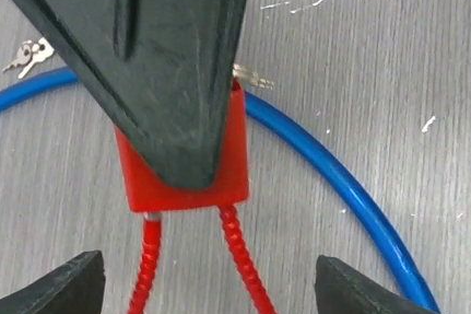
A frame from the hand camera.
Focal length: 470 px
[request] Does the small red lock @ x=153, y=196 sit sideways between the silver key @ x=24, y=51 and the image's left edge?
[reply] No
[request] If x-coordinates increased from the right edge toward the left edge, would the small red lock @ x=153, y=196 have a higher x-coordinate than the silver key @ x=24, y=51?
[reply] No
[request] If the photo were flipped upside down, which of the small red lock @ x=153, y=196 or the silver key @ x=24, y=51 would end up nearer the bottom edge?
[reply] The silver key
